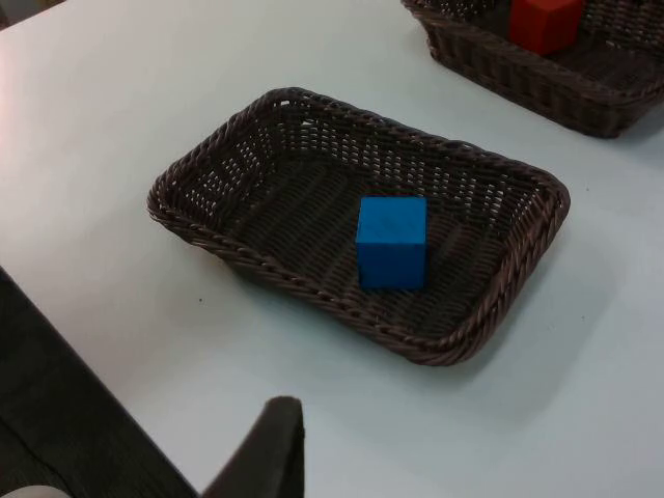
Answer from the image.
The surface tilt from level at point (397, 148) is 72 degrees.
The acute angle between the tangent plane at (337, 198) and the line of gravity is 88 degrees.
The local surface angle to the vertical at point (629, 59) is 89 degrees.
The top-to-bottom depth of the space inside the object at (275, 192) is 5cm.
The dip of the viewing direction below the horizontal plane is 47 degrees.
